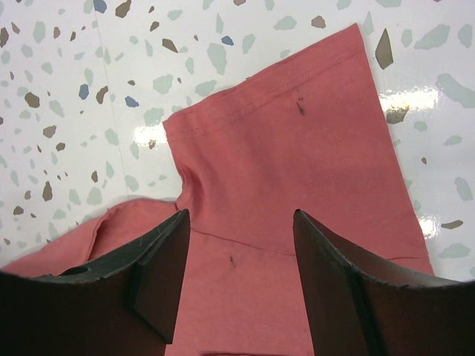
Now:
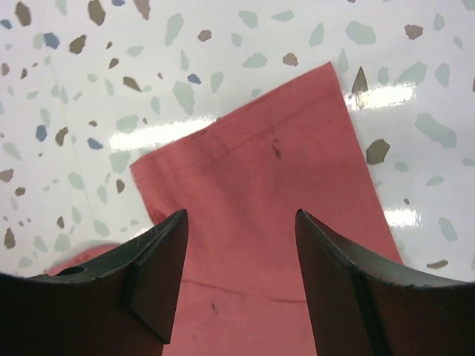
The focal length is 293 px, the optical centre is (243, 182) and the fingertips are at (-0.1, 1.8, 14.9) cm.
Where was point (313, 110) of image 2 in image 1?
[337, 70]
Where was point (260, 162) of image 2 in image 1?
[284, 119]
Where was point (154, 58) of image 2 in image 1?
[192, 21]
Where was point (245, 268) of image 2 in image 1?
[264, 222]
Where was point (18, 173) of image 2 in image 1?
[59, 130]
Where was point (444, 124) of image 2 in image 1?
[464, 85]
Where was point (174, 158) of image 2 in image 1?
[204, 114]
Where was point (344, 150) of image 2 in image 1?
[365, 108]
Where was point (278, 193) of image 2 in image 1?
[300, 150]
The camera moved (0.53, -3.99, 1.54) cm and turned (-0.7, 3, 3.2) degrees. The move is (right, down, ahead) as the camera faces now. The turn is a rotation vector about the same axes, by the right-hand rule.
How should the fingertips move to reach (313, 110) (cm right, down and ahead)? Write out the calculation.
Same point in image 1: (337, 70)
Lens distortion: small
With the camera's turn undone = (337, 70) rotated by (0.7, -3, -3.2) degrees = (314, 63)
Disparity in y = 63 - 110 = -47 px
Pixels from centre = 63 - 182 = -119 px
Depth = (focal length × move down - pixels from centre × move ahead) / disparity = (293 × (-3.99) - (-119) × 1.54) / (-47) = (-1169.07 - (-183.26)) / (-47) = -985.81 / (-47) = 21.0 cm
Right of the camera = (x - centre x) × depth / focal length = (313 - 243) × 21.0 / 293 = 5.0 cm
Down from the camera = (y - centre y) × depth / focal length = (110 - 182) × 21.0 / 293 = -5.2 cm
From the fingertips = (right, down, depth) - fingertips = (5.0, -5.2, 21.0) - (-0.1, 1.8, 14.9) = (5.1, -7.0, 6.1) cm
Would closing now pinch that exact spot? no
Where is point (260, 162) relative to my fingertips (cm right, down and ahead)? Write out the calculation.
Same point in image 1: (284, 119)
Lens distortion: small
With the camera's turn undone = (284, 119) rotated by (0.7, -3, -3.2) degrees = (265, 114)
Disparity in y = 114 - 162 = -48 px
Pixels from centre = 114 - 182 = -68 px
Depth = (focal length × move down - pixels from centre × move ahead) / disparity = (293 × (-3.99) - (-68) × 1.54) / (-48) = (-1169.07 - (-104.72)) / (-48) = -1064.35 / (-48) = 22.2 cm
Right of the camera = (x - centre x) × depth / focal length = (260 - 243) × 22.2 / 293 = 1.3 cm
Down from the camera = (y - centre y) × depth / focal length = (162 - 182) × 22.2 / 293 = -1.5 cm
From the fingertips = (right, down, depth) - fingertips = (1.3, -1.5, 22.2) - (-0.1, 1.8, 14.9) = (1.4, -3.3, 7.3) cm
Would closing now pinch that exact spot? no
